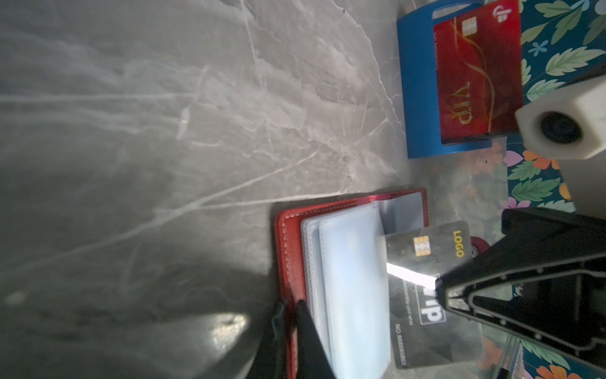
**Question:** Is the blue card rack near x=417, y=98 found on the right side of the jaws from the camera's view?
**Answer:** yes

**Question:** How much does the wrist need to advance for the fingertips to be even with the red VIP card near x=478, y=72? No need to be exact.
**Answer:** 11 centimeters from the fingertips.

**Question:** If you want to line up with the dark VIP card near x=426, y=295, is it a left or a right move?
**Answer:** Right, judging by the image.

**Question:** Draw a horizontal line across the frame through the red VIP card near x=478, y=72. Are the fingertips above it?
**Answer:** No.

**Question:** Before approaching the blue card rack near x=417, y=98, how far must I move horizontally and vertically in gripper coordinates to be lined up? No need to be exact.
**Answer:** Move the gripper 10 centimeters right and 7 centimeters up.

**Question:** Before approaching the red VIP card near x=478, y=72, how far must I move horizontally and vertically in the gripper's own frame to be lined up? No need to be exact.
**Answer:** The sideways and vertical offset from the gripper's axis to the red VIP card near x=478, y=72 is 14 centimeters right and 9 centimeters up.

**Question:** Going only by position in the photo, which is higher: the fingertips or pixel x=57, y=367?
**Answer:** The fingertips are higher in the photo.

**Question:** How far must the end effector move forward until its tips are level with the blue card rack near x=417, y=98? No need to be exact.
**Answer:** Approx. 12 centimeters.

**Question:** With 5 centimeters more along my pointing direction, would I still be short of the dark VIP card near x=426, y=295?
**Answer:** no

